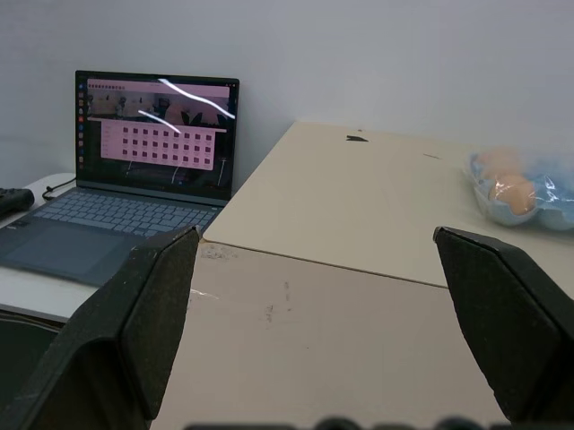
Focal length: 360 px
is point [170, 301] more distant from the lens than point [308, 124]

No.

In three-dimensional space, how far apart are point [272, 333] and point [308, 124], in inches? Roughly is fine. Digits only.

19

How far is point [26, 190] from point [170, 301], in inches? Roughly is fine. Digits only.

27

